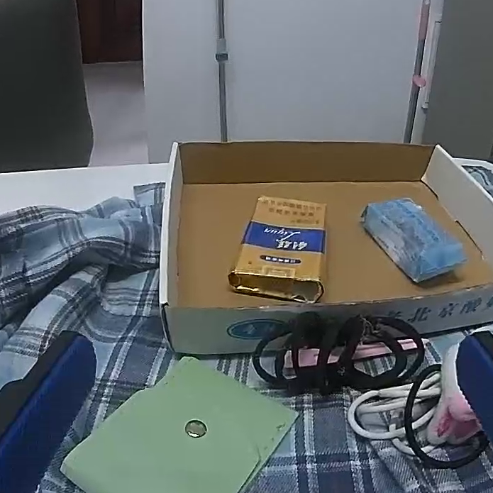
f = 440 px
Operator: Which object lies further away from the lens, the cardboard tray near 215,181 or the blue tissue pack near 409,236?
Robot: The cardboard tray.
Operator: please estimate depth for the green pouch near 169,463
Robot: 16.1 cm.
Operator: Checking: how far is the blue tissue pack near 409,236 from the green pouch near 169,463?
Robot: 21.5 cm.
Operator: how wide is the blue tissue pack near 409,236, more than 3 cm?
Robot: Yes.
